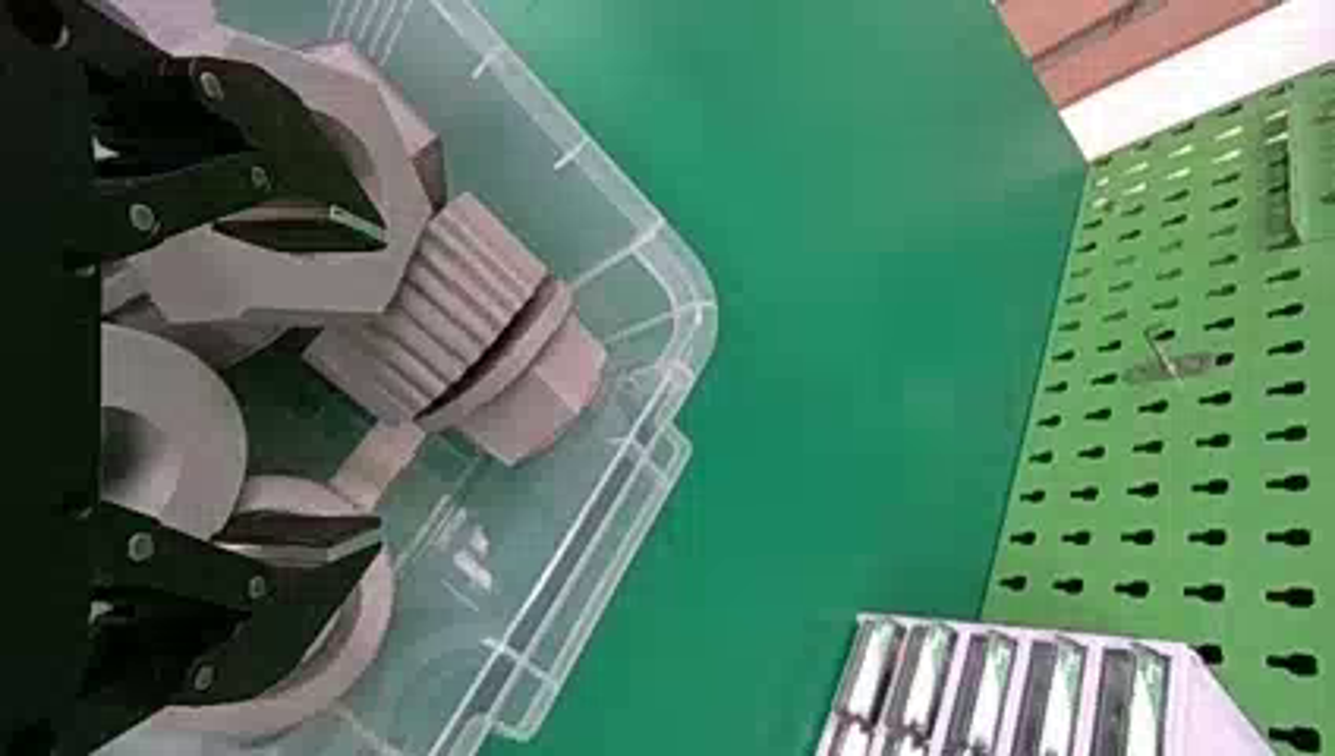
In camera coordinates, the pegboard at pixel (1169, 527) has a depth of 568 millimeters.
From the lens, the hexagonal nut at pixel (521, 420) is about 314 millimeters away.
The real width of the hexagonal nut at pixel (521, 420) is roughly 33 millimeters.
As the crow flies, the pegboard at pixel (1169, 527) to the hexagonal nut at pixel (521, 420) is 562 millimeters.
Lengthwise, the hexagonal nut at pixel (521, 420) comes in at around 72 millimeters.
